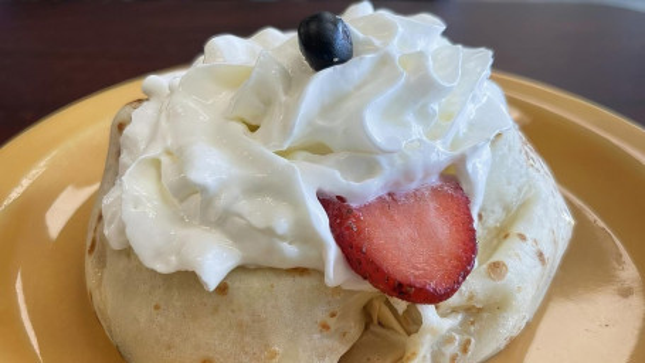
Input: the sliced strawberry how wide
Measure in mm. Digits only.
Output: 34
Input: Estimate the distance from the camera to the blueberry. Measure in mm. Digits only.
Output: 262
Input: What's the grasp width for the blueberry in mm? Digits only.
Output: 13
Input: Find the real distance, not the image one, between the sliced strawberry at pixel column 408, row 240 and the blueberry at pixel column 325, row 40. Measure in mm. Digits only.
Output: 51
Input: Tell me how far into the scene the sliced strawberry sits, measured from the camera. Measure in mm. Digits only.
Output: 259
